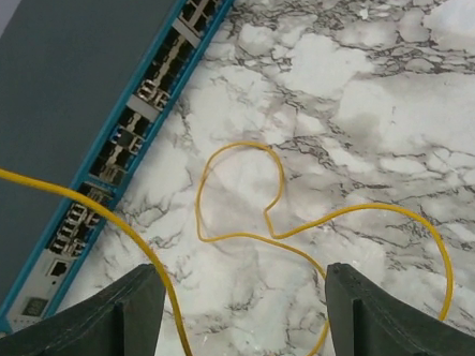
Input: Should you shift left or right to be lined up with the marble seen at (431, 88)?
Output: right
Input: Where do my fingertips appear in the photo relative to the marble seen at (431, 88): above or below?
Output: below
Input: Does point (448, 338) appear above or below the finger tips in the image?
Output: below
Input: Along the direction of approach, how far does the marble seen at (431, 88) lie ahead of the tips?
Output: roughly 11.7 cm
